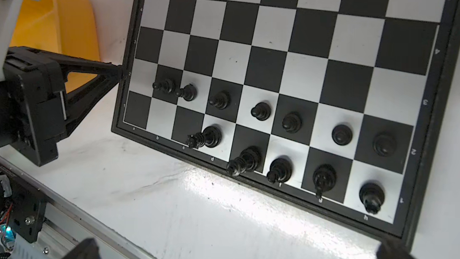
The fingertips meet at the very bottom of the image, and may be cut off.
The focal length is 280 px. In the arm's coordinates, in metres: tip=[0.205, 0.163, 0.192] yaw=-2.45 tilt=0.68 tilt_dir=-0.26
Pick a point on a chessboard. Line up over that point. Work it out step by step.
Chessboard: at (298, 17)
Going straight down, the gripper lands at: (312, 170)
Gap right in the image ≈ -0.009 m
Gap up in the image ≈ 0.123 m
Image right, in the arm's axes = (cos(yaw), sin(yaw)) = (cos(-2.45), sin(-2.45)) = (-0.770, -0.638)
Image up, in the arm's axes = (-sin(yaw), cos(yaw)) = (0.638, -0.770)
Move = gap right · image right + gap up · image up = -0.009 · (-0.770, -0.638) + 0.123 · (0.638, -0.770) = (0.085, -0.089) m
New position = tip + move = (0.205, 0.163) + (0.085, -0.089) = (0.290, 0.074) m
Distance to move = √(0.085² + (-0.089)²) = 0.123 m
Already lined up (within 0.02 m)? 0.123 ≥ 0.02, so no
